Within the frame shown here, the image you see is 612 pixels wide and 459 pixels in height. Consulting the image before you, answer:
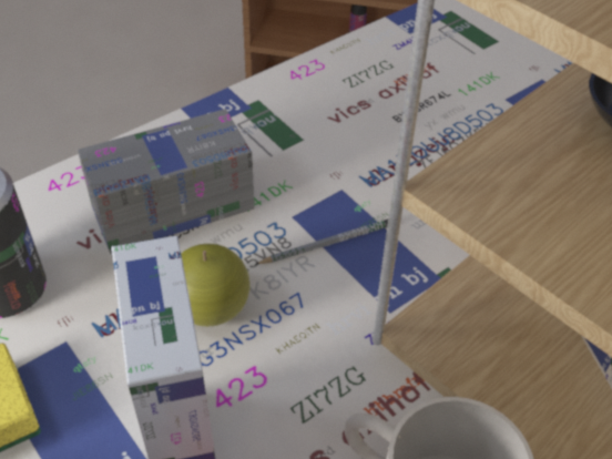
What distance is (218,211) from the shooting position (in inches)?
29.01

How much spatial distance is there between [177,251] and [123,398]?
0.194m

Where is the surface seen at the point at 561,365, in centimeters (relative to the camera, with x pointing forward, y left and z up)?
(62.9, -19.9, -10.6)

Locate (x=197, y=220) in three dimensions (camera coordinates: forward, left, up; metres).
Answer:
(0.733, 0.098, 0.009)

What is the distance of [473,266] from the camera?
69.4cm

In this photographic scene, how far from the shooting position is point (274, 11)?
7.171ft

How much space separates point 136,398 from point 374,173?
41.9cm

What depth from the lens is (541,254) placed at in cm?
49.0

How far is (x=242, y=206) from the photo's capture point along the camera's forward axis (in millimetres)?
746

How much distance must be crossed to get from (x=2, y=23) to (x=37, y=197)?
1.922 meters

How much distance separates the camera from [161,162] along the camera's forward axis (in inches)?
27.18

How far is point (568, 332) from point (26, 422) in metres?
0.421

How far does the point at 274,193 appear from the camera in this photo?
30.35 inches

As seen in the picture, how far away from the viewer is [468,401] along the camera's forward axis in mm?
532

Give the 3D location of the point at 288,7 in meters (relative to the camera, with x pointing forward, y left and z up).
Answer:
(2.182, 0.047, 0.602)

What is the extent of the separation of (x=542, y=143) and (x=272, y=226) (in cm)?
27.4

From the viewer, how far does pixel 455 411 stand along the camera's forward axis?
0.542 metres
